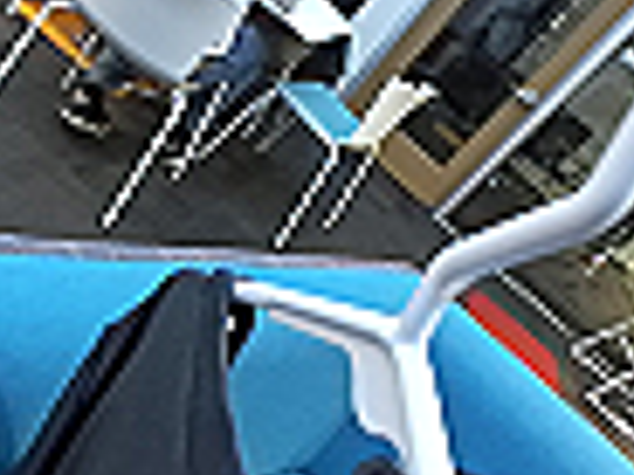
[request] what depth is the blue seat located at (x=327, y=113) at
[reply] It's about 237.3 centimeters away.
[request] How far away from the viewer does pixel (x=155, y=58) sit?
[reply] That's 162.0 centimeters.
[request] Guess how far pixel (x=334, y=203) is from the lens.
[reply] 294.6 centimeters from the camera.
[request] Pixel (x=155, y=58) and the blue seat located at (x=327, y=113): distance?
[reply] Looks like 88.8 centimeters.
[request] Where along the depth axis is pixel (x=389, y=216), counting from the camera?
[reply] Close to 331.9 centimeters.
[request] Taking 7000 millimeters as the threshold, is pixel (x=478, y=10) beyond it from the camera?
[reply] No
